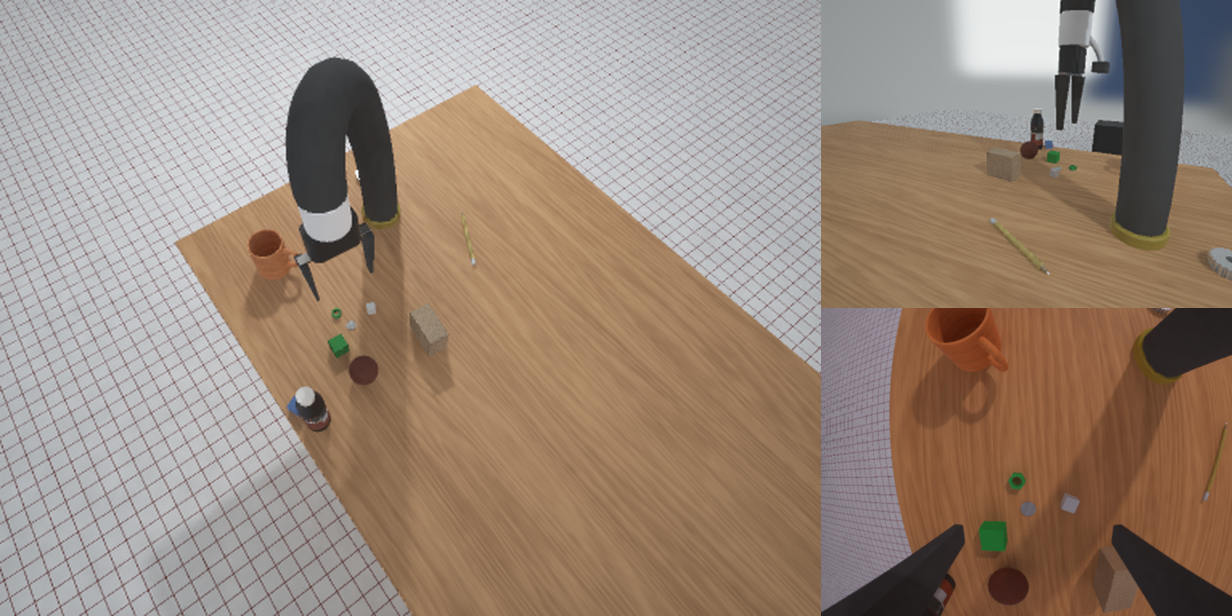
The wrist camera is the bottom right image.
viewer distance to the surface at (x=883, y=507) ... 0.981 m
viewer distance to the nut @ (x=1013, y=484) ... 0.253 m
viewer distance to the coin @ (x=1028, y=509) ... 0.261 m
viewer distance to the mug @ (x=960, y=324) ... 0.216 m
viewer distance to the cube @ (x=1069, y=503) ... 0.242 m
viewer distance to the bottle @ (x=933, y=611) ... 0.198 m
